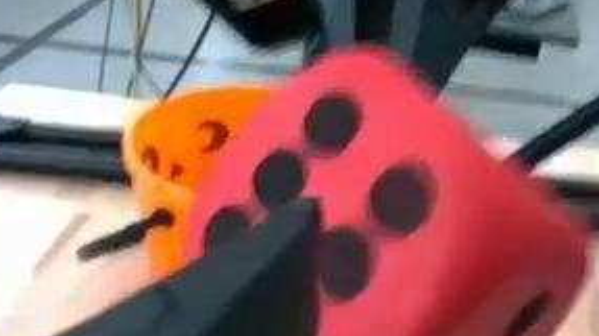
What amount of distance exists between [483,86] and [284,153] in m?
3.014

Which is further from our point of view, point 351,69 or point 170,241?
point 170,241

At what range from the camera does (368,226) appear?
15.1 centimetres

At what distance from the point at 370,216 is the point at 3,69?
3249 millimetres

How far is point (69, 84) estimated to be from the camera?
9.949 ft

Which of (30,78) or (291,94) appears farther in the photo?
(30,78)

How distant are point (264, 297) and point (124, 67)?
3245 mm

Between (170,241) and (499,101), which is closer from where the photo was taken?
(170,241)

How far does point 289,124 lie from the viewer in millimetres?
173

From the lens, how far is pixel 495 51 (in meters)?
1.031

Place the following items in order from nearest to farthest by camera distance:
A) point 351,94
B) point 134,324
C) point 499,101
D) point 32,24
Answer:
1. point 134,324
2. point 351,94
3. point 499,101
4. point 32,24

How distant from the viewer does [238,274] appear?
8.2cm

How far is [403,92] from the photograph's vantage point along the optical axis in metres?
0.155

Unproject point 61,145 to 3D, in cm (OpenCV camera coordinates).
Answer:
(-23.8, -2.6, 75.9)

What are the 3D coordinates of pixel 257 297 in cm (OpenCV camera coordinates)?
(-0.4, 1.5, 8.2)

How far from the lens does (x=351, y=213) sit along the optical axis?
0.507 ft

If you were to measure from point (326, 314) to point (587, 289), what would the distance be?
505 mm

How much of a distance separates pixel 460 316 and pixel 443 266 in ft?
0.037

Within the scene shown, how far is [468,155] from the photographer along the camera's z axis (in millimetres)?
141

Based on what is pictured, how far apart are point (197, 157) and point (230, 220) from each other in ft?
1.457

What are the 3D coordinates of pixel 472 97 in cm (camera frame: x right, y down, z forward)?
(77.1, -31.4, 293.5)

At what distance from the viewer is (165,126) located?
1.912 ft

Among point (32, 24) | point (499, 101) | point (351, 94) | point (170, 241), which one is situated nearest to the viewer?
point (351, 94)
